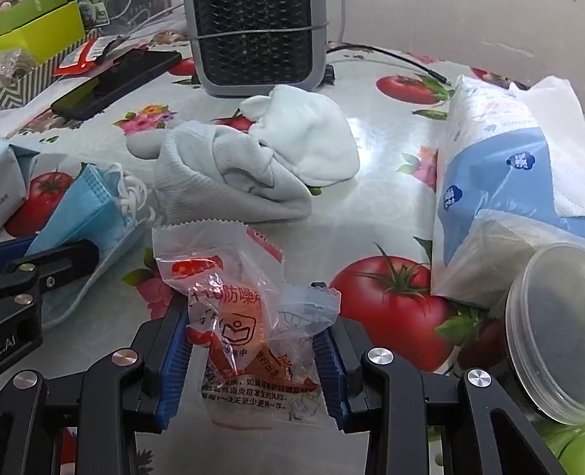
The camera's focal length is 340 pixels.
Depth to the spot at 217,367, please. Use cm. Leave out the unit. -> 9.6
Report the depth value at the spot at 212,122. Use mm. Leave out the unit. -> 257
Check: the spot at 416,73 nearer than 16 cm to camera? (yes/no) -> No.
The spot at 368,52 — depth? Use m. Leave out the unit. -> 0.372
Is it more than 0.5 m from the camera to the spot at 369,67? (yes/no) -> No.
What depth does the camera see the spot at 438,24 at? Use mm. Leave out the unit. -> 459
